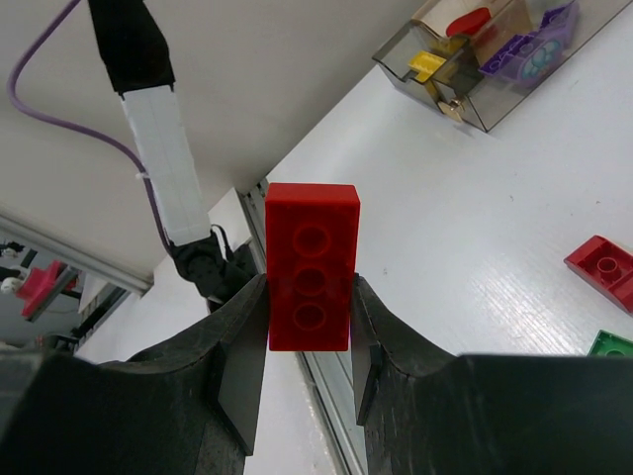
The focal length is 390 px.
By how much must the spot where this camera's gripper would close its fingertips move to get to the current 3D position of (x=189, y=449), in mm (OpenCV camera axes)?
(-18, 19, -82)

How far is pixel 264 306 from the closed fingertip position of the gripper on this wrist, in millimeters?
24

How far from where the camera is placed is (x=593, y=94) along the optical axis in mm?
406

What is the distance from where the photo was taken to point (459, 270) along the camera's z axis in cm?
40.3

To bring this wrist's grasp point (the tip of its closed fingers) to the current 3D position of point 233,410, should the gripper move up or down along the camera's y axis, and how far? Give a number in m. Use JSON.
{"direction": "down", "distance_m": 0.021}

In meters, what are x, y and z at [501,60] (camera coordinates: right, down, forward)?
(0.211, -0.207, 0.459)

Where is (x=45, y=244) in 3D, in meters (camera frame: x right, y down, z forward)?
(-0.525, 0.020, 0.722)

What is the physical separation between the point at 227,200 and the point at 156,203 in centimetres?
34.9

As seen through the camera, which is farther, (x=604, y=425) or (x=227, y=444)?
(x=227, y=444)

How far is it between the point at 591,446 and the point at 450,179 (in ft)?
1.540

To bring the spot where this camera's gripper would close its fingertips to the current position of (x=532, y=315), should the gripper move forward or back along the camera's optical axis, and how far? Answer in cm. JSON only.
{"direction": "forward", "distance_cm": 18.6}

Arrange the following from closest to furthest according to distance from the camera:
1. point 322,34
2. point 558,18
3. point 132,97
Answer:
point 132,97, point 558,18, point 322,34

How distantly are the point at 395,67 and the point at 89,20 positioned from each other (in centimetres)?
48.2

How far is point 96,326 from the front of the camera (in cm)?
94.6

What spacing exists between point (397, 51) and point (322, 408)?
0.532 metres

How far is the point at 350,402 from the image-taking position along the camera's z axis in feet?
1.351

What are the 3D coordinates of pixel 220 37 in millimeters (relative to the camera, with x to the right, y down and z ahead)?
(-182, -341, 666)

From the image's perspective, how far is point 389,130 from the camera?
1.965ft

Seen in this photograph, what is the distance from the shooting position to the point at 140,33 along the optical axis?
1.195 ft

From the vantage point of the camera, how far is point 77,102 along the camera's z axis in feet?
2.116

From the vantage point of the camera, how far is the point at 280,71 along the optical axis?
0.729m

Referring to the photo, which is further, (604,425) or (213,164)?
(213,164)

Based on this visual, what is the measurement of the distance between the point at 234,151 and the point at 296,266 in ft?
2.283

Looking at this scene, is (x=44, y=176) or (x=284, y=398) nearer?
(x=284, y=398)

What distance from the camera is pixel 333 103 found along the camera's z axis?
0.798 metres

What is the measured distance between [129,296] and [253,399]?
913 mm

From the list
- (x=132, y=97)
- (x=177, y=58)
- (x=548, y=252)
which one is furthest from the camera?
(x=177, y=58)
